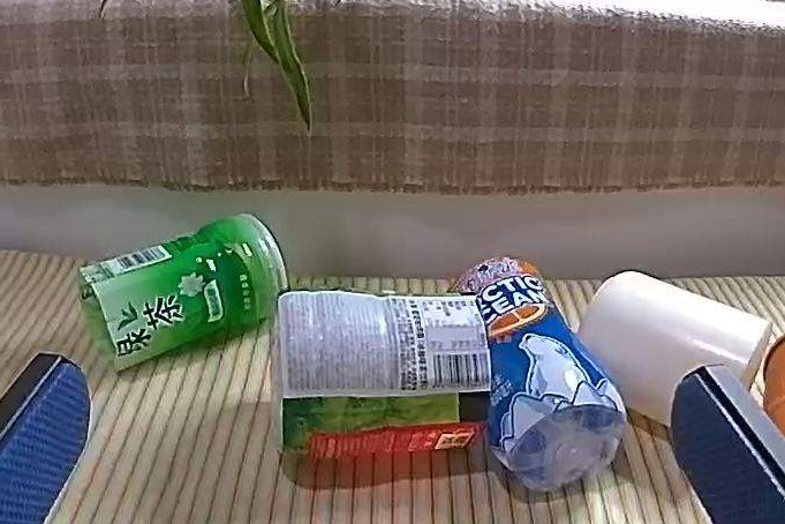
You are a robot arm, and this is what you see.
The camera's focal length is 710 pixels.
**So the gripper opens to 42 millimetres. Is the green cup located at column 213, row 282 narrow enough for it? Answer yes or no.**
No

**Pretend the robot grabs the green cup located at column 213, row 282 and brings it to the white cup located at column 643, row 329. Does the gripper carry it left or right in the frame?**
Right

